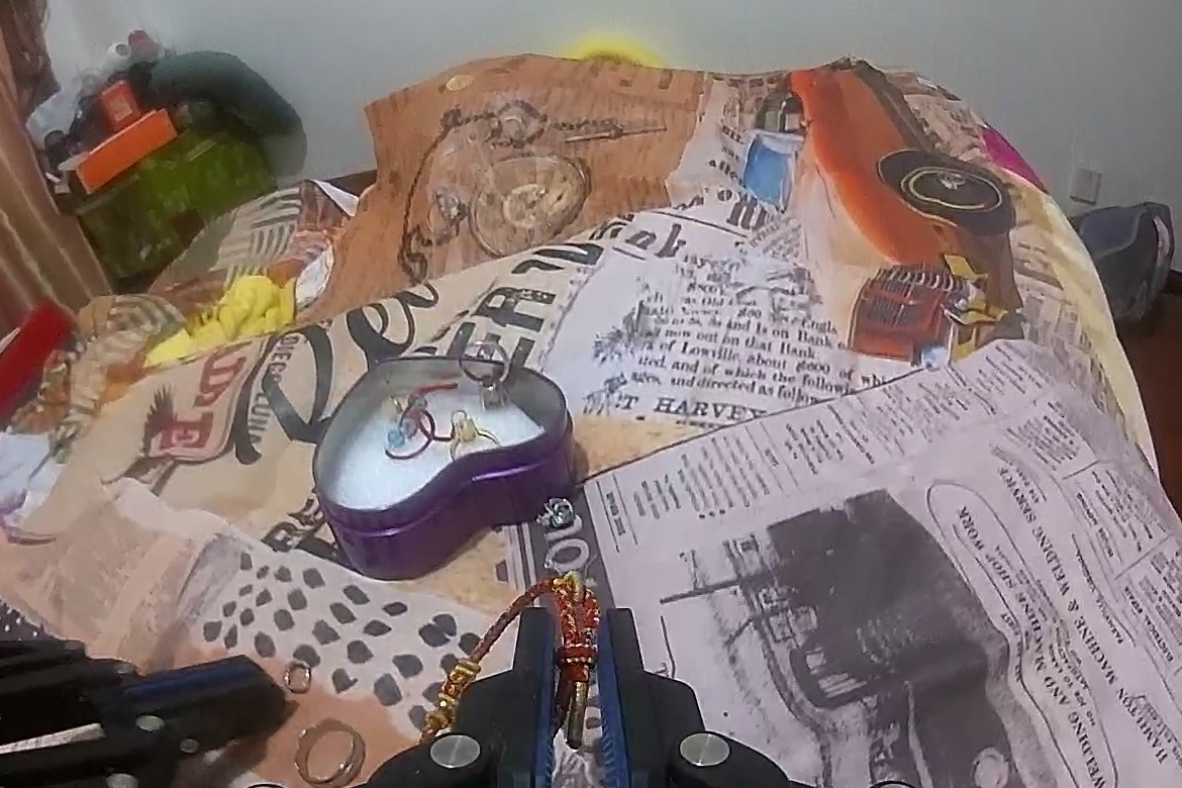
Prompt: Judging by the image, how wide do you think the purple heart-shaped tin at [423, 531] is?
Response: ~10.3 centimetres

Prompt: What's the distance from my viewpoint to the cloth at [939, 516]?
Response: ~19.8 centimetres

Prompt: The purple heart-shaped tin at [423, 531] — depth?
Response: ~21.4 centimetres

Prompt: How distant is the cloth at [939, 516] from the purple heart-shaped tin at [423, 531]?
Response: ~18.6 centimetres

